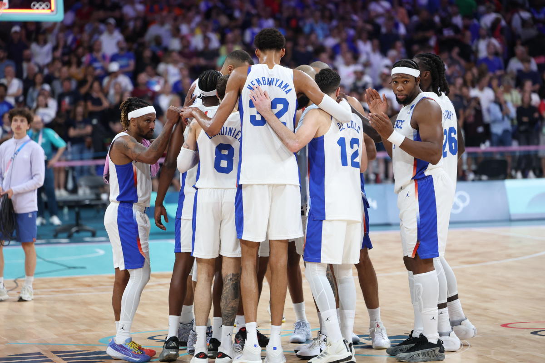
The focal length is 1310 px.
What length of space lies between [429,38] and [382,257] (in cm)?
2021

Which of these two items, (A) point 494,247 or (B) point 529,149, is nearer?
(A) point 494,247

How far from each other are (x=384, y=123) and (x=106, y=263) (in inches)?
445

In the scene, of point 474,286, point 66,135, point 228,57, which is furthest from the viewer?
point 66,135

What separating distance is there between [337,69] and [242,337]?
2617cm

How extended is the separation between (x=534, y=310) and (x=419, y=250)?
11.9 ft

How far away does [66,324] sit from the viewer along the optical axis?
44.4 ft

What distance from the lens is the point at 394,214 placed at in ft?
93.2

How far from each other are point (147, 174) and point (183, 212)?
540mm

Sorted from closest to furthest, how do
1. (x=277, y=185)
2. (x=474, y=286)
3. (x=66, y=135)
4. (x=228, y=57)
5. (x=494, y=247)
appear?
1. (x=277, y=185)
2. (x=228, y=57)
3. (x=474, y=286)
4. (x=494, y=247)
5. (x=66, y=135)

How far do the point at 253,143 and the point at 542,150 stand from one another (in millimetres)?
20378

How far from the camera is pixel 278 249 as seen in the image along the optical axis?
10.3m

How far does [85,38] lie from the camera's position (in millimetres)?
33625

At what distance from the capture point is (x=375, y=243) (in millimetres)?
23875

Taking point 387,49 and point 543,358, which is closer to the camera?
point 543,358

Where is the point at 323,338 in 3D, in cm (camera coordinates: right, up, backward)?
(43, -134, -1110)

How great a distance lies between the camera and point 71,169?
26.2 meters

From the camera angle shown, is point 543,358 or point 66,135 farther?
point 66,135

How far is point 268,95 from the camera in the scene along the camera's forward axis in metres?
10.2

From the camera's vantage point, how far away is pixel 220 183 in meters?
10.9

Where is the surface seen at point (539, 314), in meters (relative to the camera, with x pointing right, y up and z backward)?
(2.79, -1.39, -13.67)

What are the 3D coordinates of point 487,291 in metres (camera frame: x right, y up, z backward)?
(2.65, -1.35, -16.12)

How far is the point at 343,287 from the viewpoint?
435 inches
